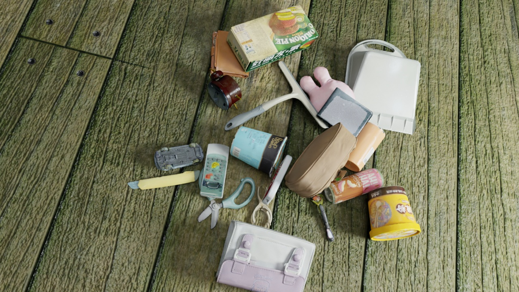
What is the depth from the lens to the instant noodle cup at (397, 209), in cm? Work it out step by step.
Edge pixels: (394, 185), (394, 239)
Real size parallel to the image plane ~ 13.4 cm
Size in pixels = 239 - 185 = 54 px
Focal length ~ 370 px
Depth = focal length * real size / size in pixels = 370 * 13.4 / 54 = 91.8 cm
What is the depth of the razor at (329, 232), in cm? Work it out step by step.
Edge pixels: (316, 194), (329, 241)
Real size parallel to the image plane ~ 12.3 cm
Size in pixels = sqrt((329 - 316)**2 + (241 - 194)**2) = 49 px
Depth = focal length * real size / size in pixels = 370 * 12.3 / 49 = 92.9 cm
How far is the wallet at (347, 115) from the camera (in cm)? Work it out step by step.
Edge pixels: (326, 101), (362, 127)
Real size parallel to the image plane ~ 11.8 cm
Size in pixels = sqrt((362 - 326)**2 + (127 - 101)**2) = 44 px
Depth = focal length * real size / size in pixels = 370 * 11.8 / 44 = 99.2 cm
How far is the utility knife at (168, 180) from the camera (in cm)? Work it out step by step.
Edge pixels: (130, 187), (199, 174)
Real size parallel to the image plane ~ 17.2 cm
Size in pixels = sqrt((199 - 130)**2 + (187 - 174)**2) = 70 px
Depth = focal length * real size / size in pixels = 370 * 17.2 / 70 = 90.9 cm
